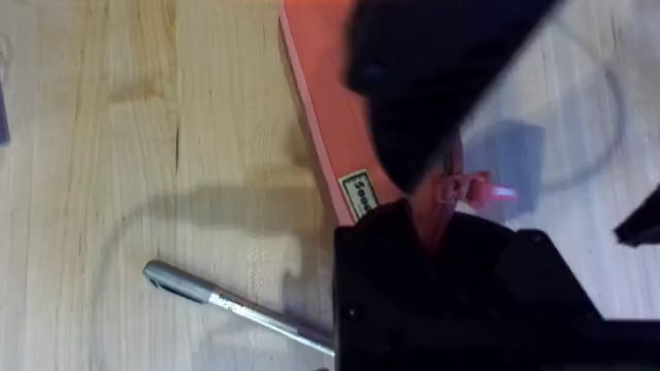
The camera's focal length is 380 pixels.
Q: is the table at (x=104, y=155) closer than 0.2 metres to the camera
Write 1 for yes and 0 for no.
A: 0
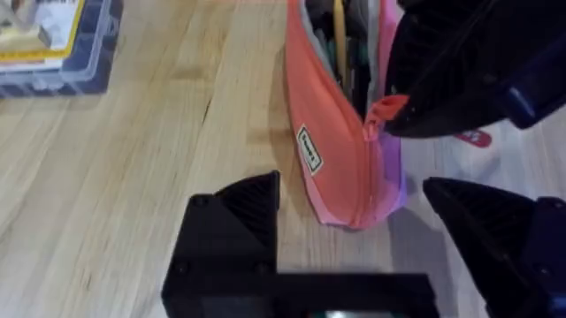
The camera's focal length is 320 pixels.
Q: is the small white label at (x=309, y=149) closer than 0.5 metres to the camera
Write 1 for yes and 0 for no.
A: 1
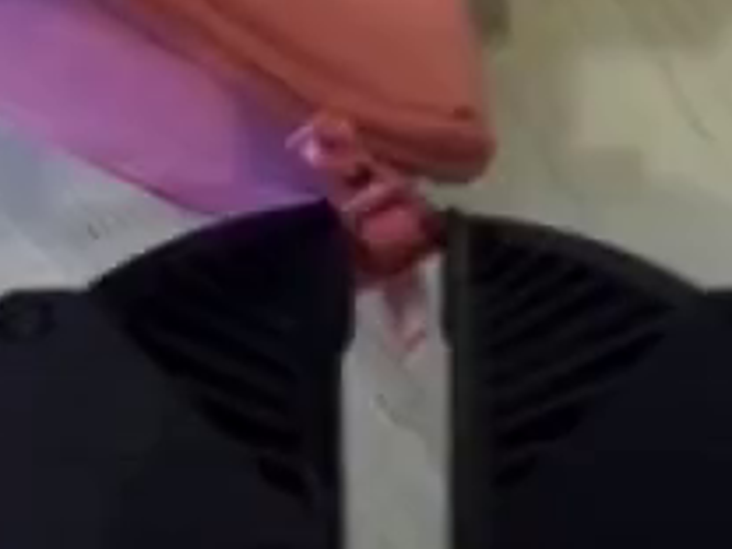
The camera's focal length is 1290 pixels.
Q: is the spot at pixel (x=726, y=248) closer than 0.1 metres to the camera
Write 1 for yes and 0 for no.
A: 0
